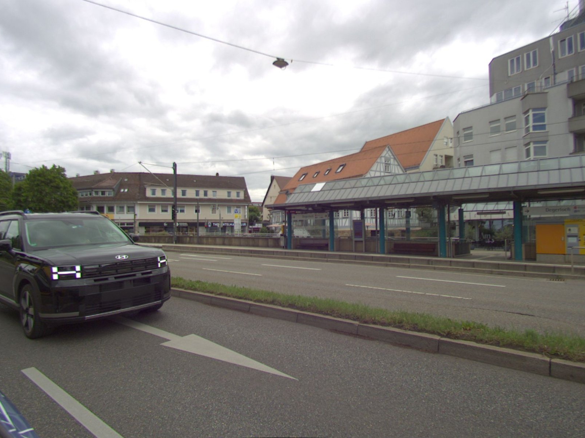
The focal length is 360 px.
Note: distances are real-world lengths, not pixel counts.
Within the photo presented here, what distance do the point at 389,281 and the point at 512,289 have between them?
2.98 m

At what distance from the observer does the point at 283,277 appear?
11.1 metres

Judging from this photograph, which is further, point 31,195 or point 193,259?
point 31,195

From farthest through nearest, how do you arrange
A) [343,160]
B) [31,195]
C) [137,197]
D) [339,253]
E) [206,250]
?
1. [137,197]
2. [31,195]
3. [343,160]
4. [206,250]
5. [339,253]

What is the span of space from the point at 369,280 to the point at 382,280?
0.44 m

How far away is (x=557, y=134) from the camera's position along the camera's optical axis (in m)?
31.6

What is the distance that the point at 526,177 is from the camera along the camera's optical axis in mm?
18916

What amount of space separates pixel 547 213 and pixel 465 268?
6762 millimetres

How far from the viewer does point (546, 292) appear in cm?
895

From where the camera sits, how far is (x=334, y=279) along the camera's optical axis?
10737 millimetres

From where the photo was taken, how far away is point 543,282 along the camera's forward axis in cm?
1130

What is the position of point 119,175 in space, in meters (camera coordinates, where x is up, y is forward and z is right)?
(7.99, 67.54, -32.46)

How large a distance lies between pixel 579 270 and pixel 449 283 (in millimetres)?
8256

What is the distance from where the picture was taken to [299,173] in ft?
192

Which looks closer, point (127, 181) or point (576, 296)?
point (576, 296)

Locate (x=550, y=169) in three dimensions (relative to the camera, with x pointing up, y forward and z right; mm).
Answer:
(2404, 18609, 12947)

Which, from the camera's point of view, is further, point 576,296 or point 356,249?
point 356,249

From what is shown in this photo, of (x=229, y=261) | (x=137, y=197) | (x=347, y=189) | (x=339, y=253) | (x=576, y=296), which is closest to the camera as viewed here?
(x=576, y=296)

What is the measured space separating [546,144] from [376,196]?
1988 centimetres

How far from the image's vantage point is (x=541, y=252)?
1757 cm

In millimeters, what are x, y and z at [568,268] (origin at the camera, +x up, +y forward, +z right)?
(-1913, 14850, 11044)

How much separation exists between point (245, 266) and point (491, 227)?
139 ft

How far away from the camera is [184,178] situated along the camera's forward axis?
70713mm
